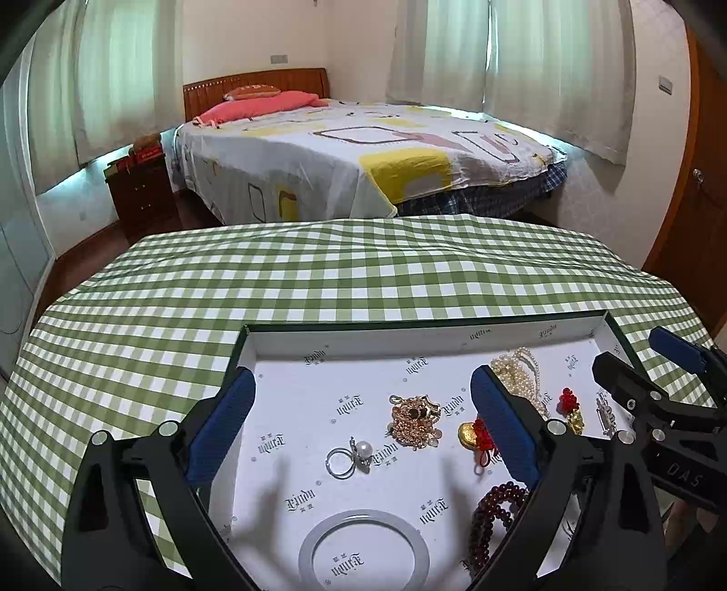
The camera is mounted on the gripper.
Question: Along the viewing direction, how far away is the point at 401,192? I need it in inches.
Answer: 17.7

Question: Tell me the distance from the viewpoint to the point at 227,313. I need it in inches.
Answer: 9.6

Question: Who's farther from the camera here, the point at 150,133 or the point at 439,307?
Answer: point at 150,133

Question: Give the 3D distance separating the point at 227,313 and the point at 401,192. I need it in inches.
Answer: 13.3

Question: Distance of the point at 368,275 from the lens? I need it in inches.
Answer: 11.1

